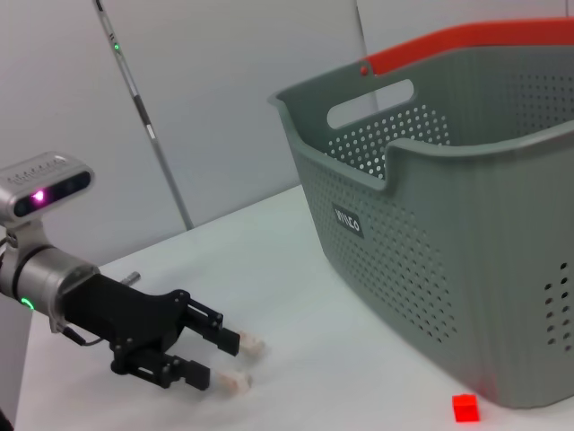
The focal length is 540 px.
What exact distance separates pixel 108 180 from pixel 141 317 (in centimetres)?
41.3

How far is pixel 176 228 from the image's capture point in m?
0.864

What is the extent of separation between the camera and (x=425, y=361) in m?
0.447

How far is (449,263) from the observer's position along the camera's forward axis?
0.340 meters

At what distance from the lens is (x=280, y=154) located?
88.4 centimetres

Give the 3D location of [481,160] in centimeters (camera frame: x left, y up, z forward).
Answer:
(-9.7, 3.0, 28.1)

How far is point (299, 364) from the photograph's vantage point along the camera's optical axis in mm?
491

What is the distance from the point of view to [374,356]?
0.470 m

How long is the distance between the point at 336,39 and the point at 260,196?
0.904 ft

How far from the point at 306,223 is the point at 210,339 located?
309 millimetres

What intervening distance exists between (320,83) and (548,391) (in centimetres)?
38.7

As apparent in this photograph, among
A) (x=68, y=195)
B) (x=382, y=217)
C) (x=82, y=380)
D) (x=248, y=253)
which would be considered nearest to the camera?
(x=382, y=217)

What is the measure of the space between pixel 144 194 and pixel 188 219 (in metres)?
0.080

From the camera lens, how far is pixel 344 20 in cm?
84.6

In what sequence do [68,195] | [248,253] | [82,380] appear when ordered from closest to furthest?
[68,195] < [82,380] < [248,253]

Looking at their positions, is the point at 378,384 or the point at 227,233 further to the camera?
the point at 227,233

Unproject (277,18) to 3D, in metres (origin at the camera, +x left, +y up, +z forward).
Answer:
(0.023, 0.295, 0.810)

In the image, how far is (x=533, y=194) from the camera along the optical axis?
28.9cm

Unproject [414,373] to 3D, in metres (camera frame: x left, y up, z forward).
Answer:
(-0.097, -0.124, 0.437)

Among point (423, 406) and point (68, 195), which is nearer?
point (423, 406)

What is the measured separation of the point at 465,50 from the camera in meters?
0.627

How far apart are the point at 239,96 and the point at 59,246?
13.82 inches

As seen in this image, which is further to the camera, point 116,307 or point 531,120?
point 531,120
